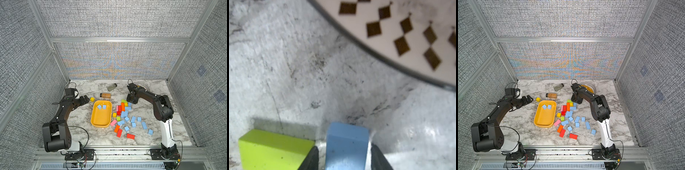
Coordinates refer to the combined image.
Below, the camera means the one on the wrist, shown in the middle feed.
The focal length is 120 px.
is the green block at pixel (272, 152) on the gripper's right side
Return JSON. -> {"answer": false}
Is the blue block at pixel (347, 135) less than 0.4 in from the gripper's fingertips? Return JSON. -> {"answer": false}
